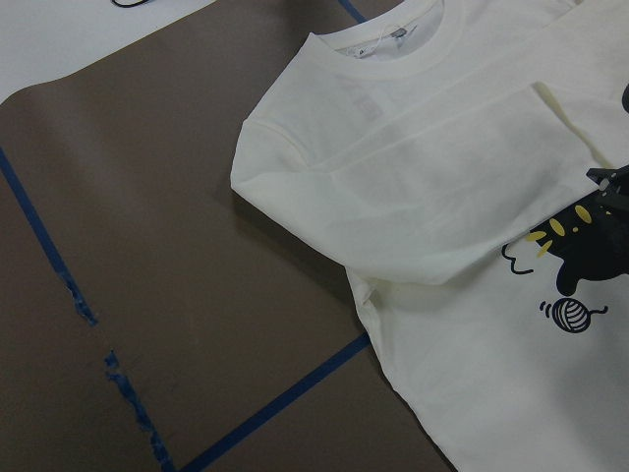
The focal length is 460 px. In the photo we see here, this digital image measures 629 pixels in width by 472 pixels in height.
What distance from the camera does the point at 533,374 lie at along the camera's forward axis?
14.59 inches

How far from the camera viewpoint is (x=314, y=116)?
46.6 cm

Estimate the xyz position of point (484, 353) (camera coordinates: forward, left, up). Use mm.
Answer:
(377, -139, -95)

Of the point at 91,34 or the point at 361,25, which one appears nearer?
the point at 361,25

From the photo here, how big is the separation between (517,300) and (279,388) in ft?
0.708

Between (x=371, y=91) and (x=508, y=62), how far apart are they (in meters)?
0.156

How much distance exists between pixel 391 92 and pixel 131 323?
337mm

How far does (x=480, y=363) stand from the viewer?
0.374 metres

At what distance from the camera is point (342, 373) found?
0.374 m

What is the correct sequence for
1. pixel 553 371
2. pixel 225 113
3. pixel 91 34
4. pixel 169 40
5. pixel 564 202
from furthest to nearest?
pixel 91 34 > pixel 169 40 > pixel 225 113 > pixel 564 202 > pixel 553 371

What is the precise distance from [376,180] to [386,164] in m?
0.020

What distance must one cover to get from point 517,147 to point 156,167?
353 millimetres

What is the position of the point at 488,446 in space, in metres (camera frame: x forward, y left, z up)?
(0.351, -0.134, -0.160)

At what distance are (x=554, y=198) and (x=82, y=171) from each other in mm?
451

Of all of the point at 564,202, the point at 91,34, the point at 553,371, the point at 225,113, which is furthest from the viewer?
the point at 91,34

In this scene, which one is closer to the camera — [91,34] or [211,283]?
[211,283]

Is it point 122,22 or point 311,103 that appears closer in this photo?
point 311,103

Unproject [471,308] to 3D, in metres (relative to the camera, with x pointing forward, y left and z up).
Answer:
(0.391, -0.134, -0.060)

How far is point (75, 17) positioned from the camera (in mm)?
651

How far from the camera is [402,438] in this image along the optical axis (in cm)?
35.6

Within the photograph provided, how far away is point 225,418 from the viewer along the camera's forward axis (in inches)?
14.20

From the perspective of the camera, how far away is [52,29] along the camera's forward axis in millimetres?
642

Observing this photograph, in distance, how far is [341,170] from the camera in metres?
0.443
